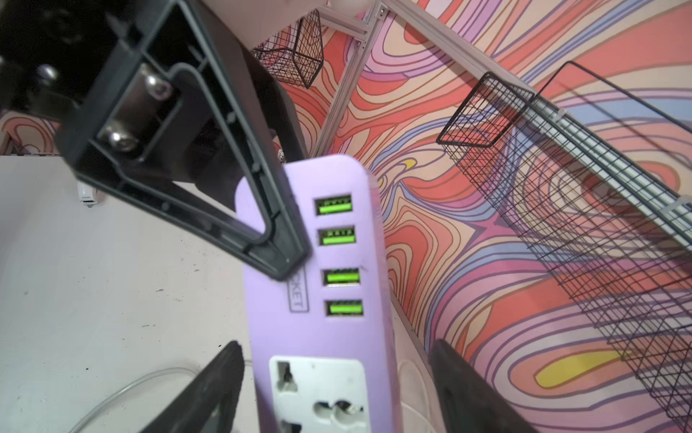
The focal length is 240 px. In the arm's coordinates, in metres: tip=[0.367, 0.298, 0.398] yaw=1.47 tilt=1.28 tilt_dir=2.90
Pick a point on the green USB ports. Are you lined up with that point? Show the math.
Green USB ports: pixel (338, 277)
Going straight down, the gripper lands at: (335, 354)
Gap right in the picture ≈ -0.012 m
Gap up in the picture ≈ 0.014 m
Picture right, in the arm's axes = (cos(yaw), sin(yaw)) = (cos(1.47), sin(1.47)) = (0.101, 0.995)
Picture up, in the arm's axes = (-sin(yaw), cos(yaw)) = (-0.995, 0.101)
Move = gap right × picture right + gap up × picture up = -0.012 × (0.101, 0.995) + 0.014 × (-0.995, 0.101) = (-0.015, -0.011) m
Goal = tip + move = (0.367, 0.298) + (-0.015, -0.011) = (0.352, 0.287) m
Length of the move = √((-0.015)² + (-0.011)²) = 0.019 m
Lined up (within 0.02 m)? 0.019 < 0.02, so yes
